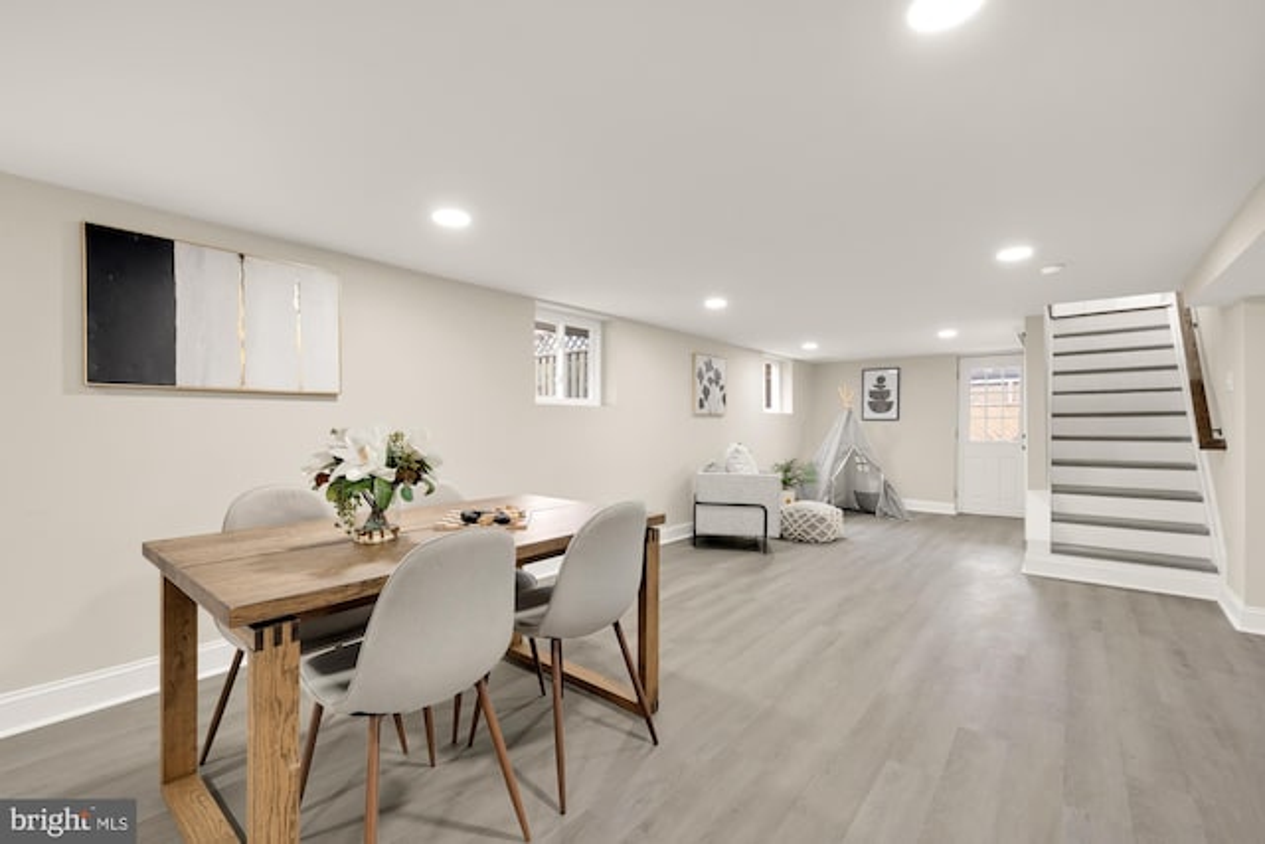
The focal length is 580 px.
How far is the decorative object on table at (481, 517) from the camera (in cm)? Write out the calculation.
Edges: (436, 522), (527, 522)
Physical size ≈ 34.8 cm
Size in pixels = 527 - 436 = 91 px
Distance from the camera = focal length × physical size / size in pixels = 580 × 34.8 / 91 = 221.8 cm
